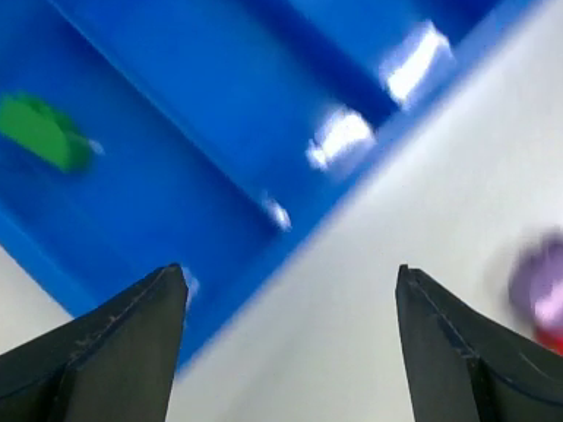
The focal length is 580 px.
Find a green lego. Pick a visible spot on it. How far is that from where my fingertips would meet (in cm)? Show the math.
Where the fingertips would meet: pixel (288, 280), depth ≈ 14.9 cm
Green lego: pixel (34, 124), depth ≈ 29.6 cm
Ahead = object depth - fingertip depth = 29.6 - 14.9 = 14.7 cm
Right of the fingertips ≈ -13.9 cm
Down from the fingertips ≈ -6.2 cm
Total distance = √(ahead² + right² + down²) = √(14.7² + (-13.9)² + (-6.2)²) = 21.2 cm
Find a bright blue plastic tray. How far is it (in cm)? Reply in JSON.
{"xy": [244, 22], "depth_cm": 32.7}
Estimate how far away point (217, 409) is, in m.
0.331
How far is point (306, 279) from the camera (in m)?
0.332
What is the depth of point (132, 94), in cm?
32.7
